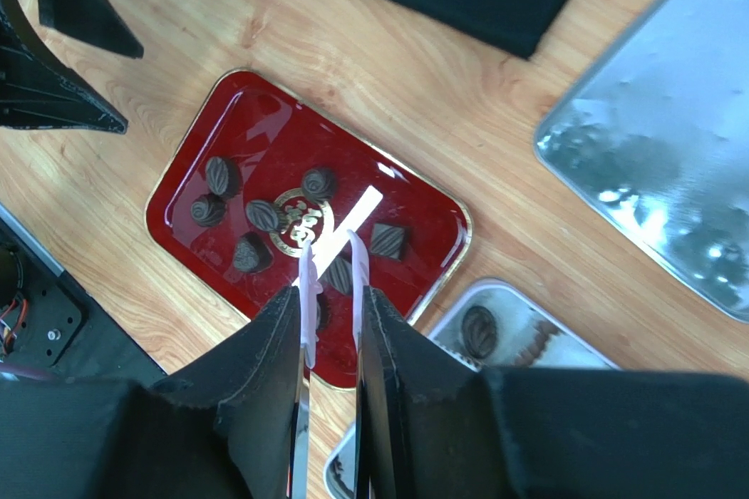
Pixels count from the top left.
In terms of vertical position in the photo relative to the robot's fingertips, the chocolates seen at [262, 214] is further up.
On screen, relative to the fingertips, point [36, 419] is lower.
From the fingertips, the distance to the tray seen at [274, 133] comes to 25.6 cm.
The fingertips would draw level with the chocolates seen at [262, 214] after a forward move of 16.6 cm.
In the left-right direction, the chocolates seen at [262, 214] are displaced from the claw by 5.2 cm left.
